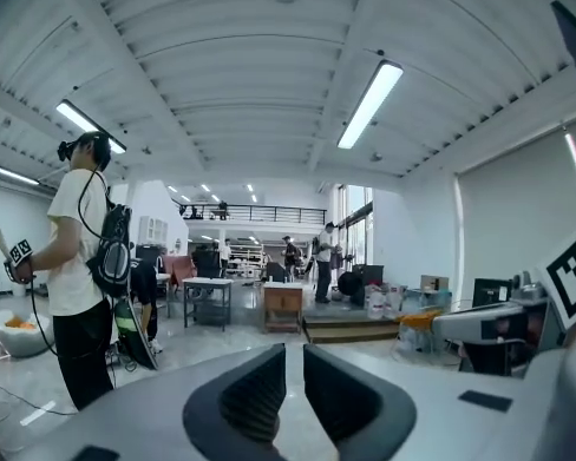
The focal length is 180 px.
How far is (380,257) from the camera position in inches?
165.90

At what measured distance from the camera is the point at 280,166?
325.2 centimetres

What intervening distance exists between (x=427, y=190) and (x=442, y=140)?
35.70 inches

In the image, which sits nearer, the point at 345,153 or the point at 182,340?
the point at 182,340

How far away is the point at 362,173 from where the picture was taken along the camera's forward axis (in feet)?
10.987

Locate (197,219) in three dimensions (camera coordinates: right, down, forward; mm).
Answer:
(-3160, -427, 5936)

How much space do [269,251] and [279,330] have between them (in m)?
3.402

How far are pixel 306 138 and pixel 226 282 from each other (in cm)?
253.0

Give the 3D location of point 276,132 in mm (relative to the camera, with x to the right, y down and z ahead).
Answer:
(-163, -1426, 2470)

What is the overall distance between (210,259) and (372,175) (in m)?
3.708

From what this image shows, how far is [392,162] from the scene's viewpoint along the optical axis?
9.630 feet

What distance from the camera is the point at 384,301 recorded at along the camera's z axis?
9.390ft

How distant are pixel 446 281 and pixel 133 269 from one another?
406.9cm

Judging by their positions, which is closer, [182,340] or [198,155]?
[182,340]

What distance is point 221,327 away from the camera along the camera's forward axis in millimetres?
2649

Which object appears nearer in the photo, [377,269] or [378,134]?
[378,134]

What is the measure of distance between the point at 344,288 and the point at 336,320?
3.005 feet

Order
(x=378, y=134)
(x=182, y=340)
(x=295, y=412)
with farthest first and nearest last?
(x=378, y=134)
(x=182, y=340)
(x=295, y=412)

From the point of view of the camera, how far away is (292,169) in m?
3.259

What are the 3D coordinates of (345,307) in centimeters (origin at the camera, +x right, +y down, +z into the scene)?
(122.5, 161.5, 345.7)

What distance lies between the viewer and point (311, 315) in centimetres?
295.4

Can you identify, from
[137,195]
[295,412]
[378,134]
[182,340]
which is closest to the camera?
[295,412]

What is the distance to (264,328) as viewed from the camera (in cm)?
261.1
